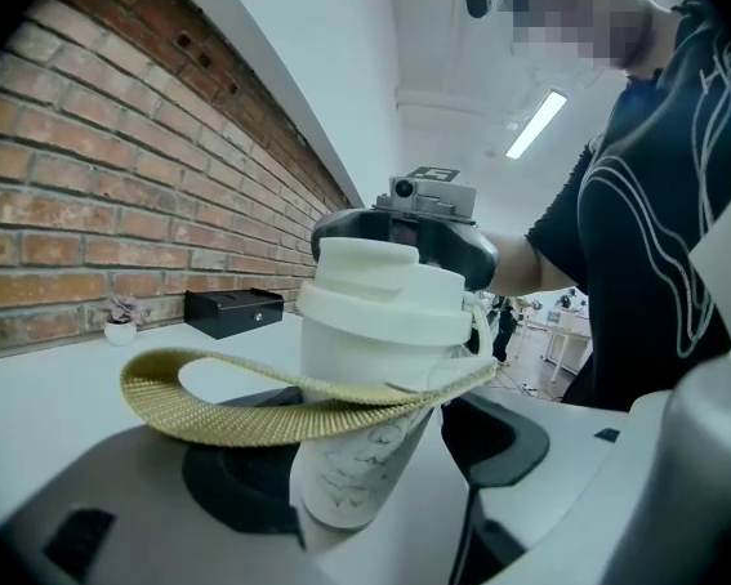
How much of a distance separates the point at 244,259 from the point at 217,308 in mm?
252

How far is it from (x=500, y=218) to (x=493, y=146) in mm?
1308

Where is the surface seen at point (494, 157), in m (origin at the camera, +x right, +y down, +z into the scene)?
(1.766, -1.864, 2.066)

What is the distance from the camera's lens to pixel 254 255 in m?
0.585

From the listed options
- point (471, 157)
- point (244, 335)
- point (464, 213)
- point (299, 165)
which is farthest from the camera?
point (471, 157)

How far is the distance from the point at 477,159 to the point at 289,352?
10.698 ft

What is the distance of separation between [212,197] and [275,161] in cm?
28.1

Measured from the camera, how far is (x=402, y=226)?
0.178 meters

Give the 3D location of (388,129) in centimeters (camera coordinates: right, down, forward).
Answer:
(20.0, -143.3, 140.7)

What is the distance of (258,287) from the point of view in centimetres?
62.9

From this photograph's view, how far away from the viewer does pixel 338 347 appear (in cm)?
8.0

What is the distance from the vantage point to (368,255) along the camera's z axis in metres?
0.077

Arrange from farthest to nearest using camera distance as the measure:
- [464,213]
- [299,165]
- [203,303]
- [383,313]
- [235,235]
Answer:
[299,165] > [235,235] > [203,303] > [464,213] > [383,313]

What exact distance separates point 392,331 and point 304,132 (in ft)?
2.627

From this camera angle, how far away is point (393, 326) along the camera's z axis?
0.237 ft

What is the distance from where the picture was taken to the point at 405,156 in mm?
2684

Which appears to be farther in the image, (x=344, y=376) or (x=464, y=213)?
(x=464, y=213)

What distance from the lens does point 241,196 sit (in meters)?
0.473

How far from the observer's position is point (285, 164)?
1.993 ft

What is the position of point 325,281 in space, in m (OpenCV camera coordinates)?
(-0.018, -0.005, 0.085)

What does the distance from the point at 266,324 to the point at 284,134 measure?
0.643 meters

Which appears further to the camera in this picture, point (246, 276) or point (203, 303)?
point (246, 276)

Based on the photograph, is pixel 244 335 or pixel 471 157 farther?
pixel 471 157
